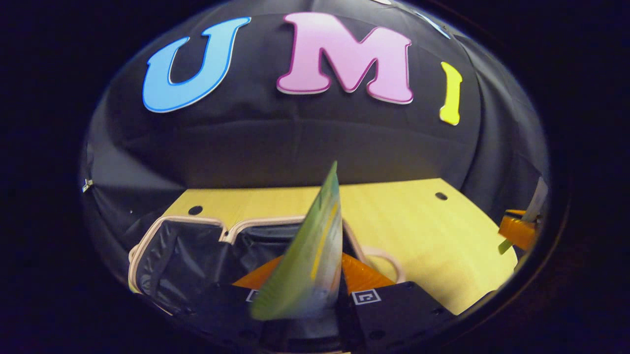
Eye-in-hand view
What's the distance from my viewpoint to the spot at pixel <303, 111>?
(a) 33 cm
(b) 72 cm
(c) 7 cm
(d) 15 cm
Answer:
a
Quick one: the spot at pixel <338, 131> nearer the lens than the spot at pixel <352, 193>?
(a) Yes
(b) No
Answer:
a
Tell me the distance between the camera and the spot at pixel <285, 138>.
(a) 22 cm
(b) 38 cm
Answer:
b
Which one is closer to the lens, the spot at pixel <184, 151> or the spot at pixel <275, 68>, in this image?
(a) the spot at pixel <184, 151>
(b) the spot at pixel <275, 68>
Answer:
b
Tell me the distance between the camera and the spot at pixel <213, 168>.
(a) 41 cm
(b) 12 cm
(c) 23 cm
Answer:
a
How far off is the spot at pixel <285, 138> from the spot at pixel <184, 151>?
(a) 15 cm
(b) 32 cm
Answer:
b
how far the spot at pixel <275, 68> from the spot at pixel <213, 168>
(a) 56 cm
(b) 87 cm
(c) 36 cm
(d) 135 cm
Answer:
c
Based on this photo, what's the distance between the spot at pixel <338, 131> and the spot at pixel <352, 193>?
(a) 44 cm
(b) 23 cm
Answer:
b
